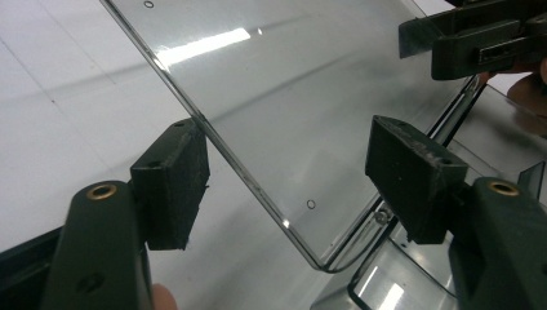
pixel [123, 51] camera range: 17.3 centimeters.
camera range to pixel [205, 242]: 11.8 centimeters.
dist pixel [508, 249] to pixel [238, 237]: 9.7 centimeters.
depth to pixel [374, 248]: 8.8 centimeters.
